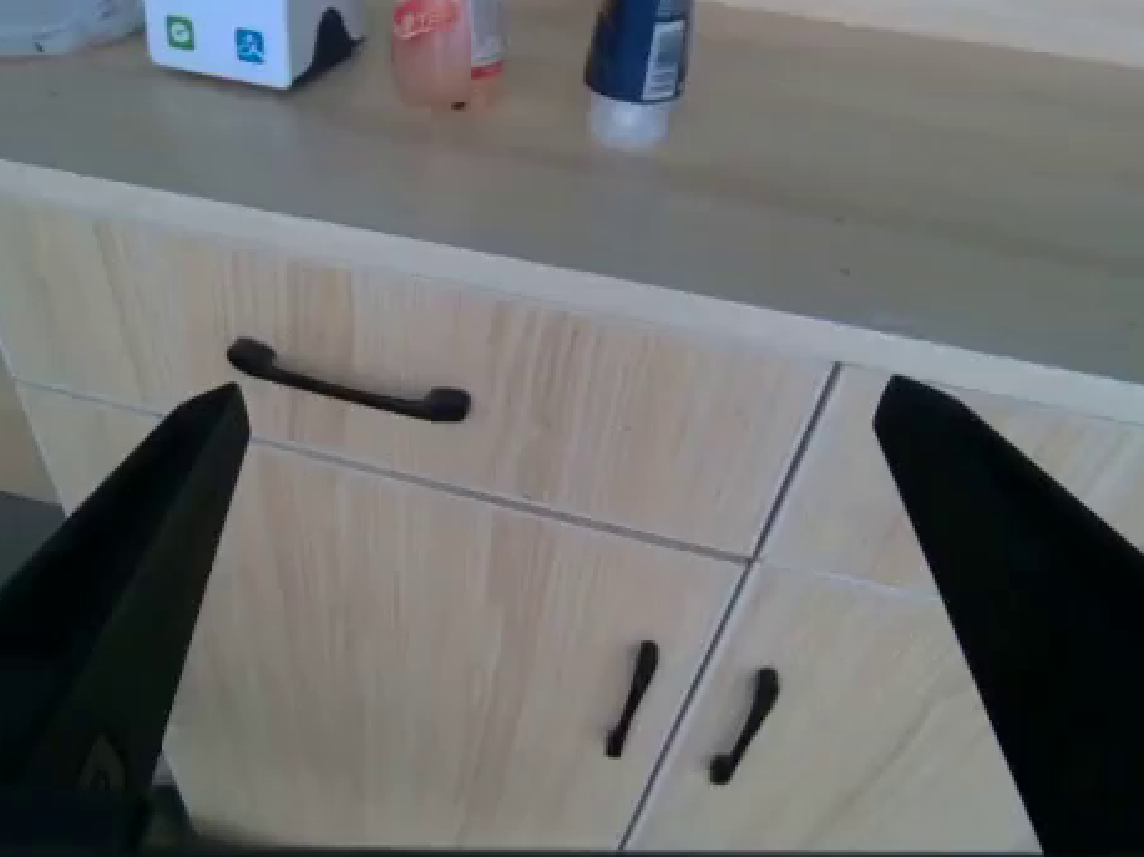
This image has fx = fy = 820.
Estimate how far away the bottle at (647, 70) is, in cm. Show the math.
Physical size ≈ 5.4 cm
Edges: (586, 64), (686, 74)
Size in pixels = √((686 − 586)² + (74 − 64)²) = 100 px
Distance from the camera = focal length × physical size / size in pixels = 820 × 5.4 / 100 = 44.3 cm
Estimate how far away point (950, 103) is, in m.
0.558
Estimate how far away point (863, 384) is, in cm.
37.0
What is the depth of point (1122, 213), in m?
0.460
